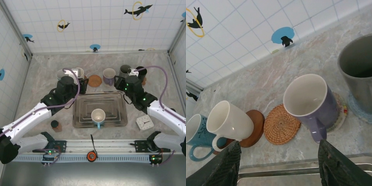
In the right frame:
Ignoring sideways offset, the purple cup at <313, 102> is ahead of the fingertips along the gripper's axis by 0.23 meters.
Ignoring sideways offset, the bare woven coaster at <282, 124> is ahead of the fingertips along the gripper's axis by 0.23 meters.
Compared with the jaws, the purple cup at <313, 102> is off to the right.
